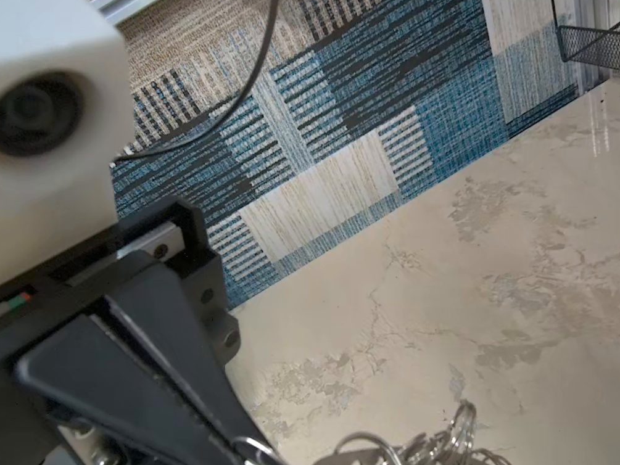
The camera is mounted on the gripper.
The scene depth at pixel x=348, y=199 is 718 mm.
The depth of pixel x=541, y=405 is 321 mm.
The estimated distance from pixel x=36, y=408 to pixel x=348, y=199 is 626 mm.
The camera is separated from pixel x=36, y=408 by 115 mm.
Pixel x=195, y=319 sits 124 mm from the camera.
The z-distance from the camera to pixel x=167, y=432 is 104 mm.
A string stretched from pixel x=541, y=405 to pixel x=182, y=136 would measure 553 mm.
Between pixel x=182, y=136 and pixel x=85, y=428, the lens is nearest to pixel x=85, y=428.
